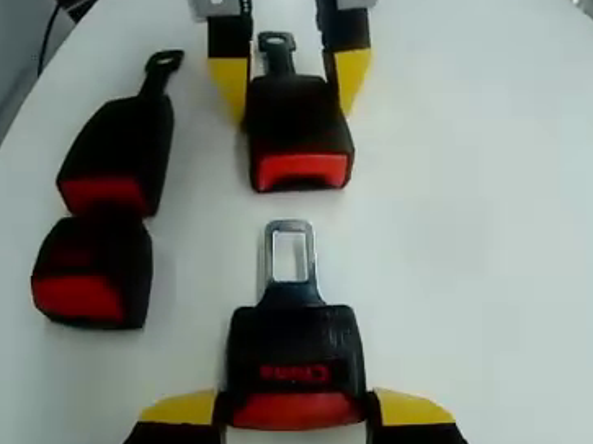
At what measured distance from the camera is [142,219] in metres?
0.161

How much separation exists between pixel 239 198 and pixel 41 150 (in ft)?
0.489

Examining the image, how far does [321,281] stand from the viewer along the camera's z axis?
6.04 inches

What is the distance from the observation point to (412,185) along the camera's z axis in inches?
7.41

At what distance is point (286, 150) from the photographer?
0.517 ft

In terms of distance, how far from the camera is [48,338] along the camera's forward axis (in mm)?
126

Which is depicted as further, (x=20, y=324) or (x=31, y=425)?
(x=20, y=324)

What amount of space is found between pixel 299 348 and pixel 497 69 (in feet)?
1.082

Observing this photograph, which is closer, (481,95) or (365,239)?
(365,239)

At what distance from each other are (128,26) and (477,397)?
0.404m

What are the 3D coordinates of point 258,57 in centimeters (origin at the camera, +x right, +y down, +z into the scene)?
(-2.7, -12.5, 24.2)

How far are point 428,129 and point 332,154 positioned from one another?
0.097 metres

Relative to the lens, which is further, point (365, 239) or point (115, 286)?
point (365, 239)

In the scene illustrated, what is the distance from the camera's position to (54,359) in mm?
121

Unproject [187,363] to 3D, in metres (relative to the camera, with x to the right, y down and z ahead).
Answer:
(-0.045, 0.058, 0.129)

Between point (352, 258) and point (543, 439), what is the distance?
0.462 ft

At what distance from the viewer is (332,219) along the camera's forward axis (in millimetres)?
171

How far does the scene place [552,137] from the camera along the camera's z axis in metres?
0.238

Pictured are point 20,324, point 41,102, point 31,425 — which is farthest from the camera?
point 41,102

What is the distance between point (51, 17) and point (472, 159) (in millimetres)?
423

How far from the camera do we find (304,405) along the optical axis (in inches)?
4.15

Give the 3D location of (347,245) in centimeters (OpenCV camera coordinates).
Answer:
(2.4, 1.1, 16.4)

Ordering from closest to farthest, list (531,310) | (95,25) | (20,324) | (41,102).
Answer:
(20,324) → (531,310) → (41,102) → (95,25)
